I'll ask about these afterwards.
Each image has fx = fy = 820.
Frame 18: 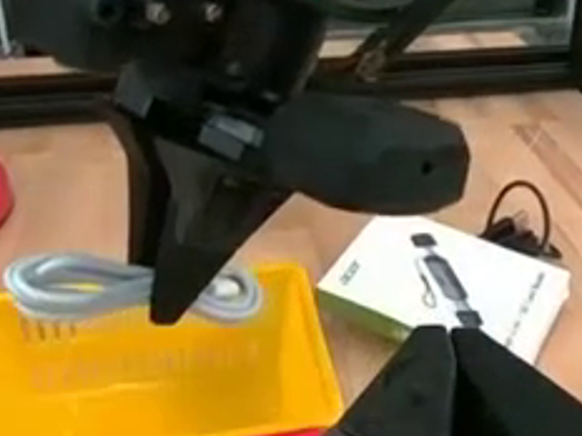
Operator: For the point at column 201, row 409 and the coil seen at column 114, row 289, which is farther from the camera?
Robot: The point at column 201, row 409
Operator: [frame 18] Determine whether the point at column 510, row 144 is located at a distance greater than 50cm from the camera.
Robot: Yes
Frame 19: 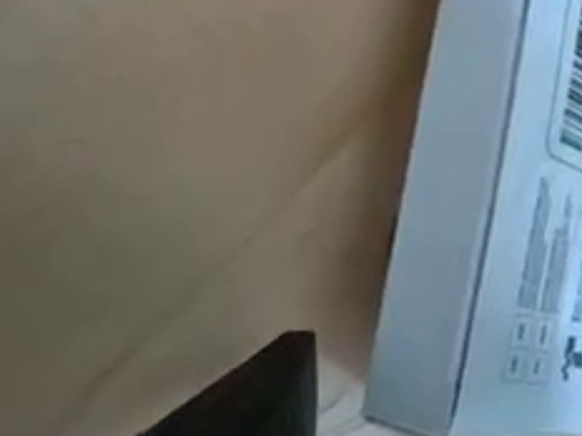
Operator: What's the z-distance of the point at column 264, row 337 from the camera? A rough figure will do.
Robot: 11cm
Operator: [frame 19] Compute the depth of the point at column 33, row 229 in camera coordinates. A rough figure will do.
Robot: 9cm
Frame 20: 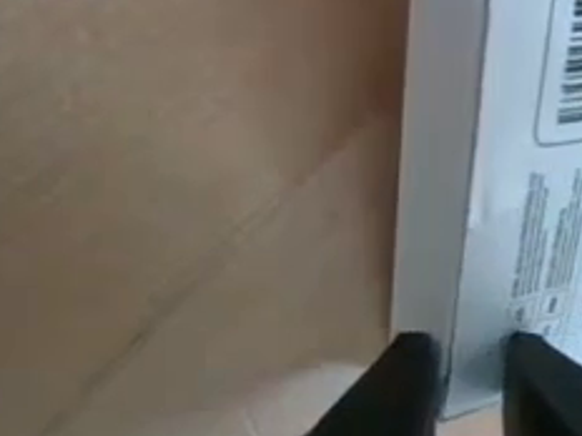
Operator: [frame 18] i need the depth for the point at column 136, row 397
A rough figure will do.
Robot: 40cm
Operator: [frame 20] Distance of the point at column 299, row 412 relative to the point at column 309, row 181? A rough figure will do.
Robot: 3cm
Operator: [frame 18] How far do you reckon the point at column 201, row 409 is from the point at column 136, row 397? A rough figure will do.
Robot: 3cm
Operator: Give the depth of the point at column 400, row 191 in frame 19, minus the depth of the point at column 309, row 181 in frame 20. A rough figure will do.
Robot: 2cm
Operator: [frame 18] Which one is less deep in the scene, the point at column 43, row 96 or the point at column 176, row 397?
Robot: The point at column 176, row 397
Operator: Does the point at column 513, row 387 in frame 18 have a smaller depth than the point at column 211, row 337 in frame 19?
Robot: Yes
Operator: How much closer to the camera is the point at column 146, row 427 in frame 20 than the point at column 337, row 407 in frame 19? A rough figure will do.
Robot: 3cm
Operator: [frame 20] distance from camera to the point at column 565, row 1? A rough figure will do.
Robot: 9cm
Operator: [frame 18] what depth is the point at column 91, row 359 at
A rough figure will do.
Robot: 40cm
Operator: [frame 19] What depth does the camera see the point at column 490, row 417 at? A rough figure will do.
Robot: 10cm
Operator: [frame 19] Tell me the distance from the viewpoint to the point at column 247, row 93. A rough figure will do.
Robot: 10cm
